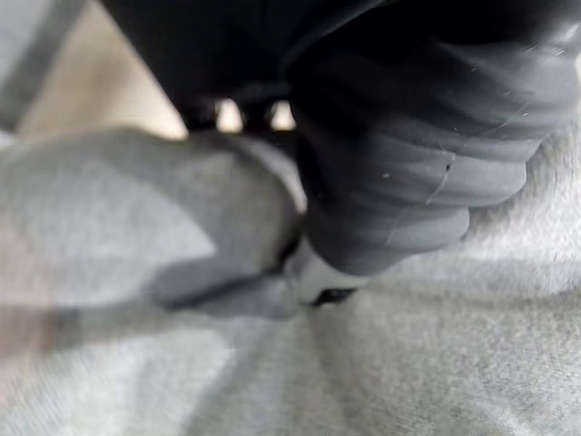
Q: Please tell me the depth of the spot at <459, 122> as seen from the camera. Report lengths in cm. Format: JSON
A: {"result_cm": 5.3}
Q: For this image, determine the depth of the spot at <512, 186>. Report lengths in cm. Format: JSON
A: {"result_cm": 6.4}
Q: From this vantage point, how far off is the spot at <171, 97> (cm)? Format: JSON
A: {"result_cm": 9.4}
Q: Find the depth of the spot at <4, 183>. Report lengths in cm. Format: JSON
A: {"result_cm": 9.4}
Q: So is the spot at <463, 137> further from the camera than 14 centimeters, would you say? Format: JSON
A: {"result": false}
